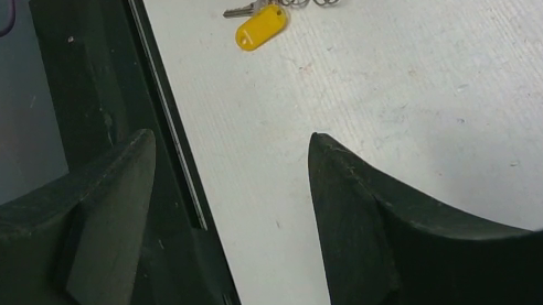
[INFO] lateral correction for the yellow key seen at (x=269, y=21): right
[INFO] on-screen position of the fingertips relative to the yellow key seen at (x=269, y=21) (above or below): below
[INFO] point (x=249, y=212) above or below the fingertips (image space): below
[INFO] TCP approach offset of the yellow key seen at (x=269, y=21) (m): 0.181
